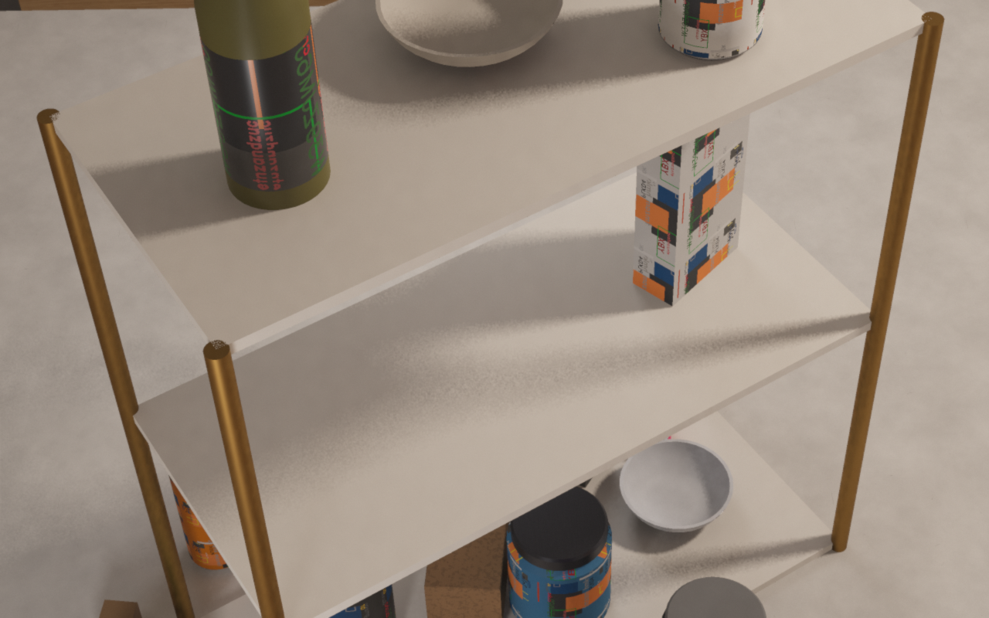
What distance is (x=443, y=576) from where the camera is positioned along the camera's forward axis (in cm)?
149.3

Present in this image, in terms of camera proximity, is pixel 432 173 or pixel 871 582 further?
pixel 871 582

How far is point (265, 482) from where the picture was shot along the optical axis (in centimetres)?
128.4

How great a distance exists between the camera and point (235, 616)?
5.063ft

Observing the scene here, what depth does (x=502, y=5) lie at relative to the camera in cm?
118.5

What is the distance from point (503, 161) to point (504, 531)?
513 millimetres

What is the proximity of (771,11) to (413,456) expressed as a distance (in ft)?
1.301

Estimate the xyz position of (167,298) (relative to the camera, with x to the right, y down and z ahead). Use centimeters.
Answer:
(-32.4, -1.0, 181.3)

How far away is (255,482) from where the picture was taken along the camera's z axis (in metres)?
1.073

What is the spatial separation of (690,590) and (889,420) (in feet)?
1.111

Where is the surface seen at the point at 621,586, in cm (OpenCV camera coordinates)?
(10.8, 23.6, 155.1)

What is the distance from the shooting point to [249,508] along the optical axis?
1.084 m

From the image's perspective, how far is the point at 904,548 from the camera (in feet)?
5.182

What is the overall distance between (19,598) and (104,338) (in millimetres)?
405

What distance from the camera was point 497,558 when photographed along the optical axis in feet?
4.934

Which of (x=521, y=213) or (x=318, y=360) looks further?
(x=318, y=360)

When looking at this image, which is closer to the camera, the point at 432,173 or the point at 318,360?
the point at 432,173

